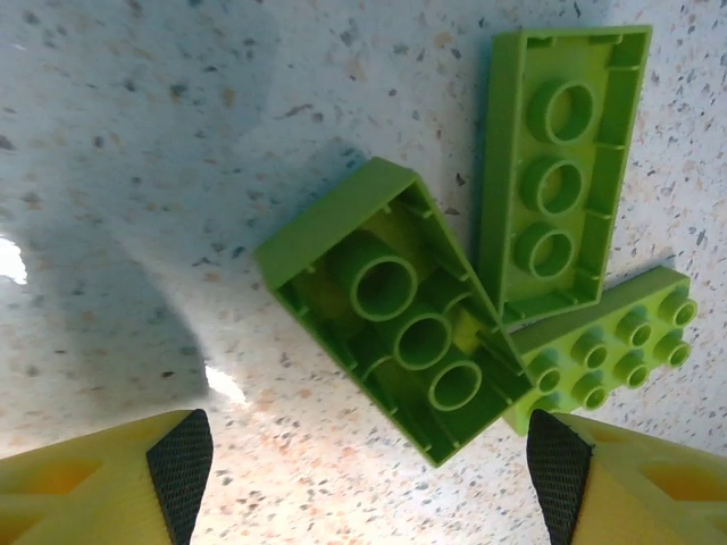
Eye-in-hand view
- Camera-relative depth: does the plate at pixel [613, 346] move closer or farther to get to the thick brick at pixel [399, 313]?
- closer
- Seen from the wrist camera, is moving the plate at pixel [613, 346] toward the thick brick at pixel [399, 313] a move to the right or to the left?
- left
- As seen in this image, should the gripper go up or down to move away from the thick brick at pixel [399, 313]?
- down
